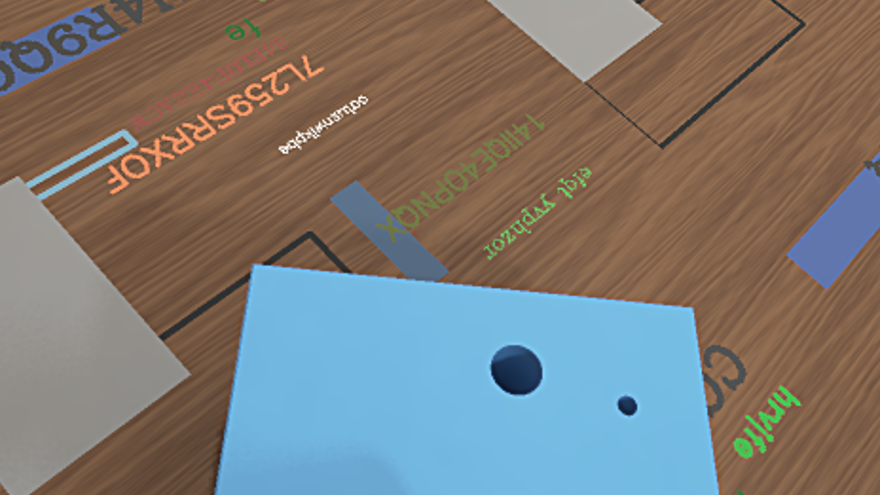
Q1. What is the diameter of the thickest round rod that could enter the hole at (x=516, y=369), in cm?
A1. Around 1.2 cm.

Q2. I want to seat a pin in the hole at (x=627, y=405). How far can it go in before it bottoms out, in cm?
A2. Around 0.5 cm.

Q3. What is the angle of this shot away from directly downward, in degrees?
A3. Around 31 degrees.

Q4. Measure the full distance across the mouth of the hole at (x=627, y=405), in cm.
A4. Around 0.4 cm.

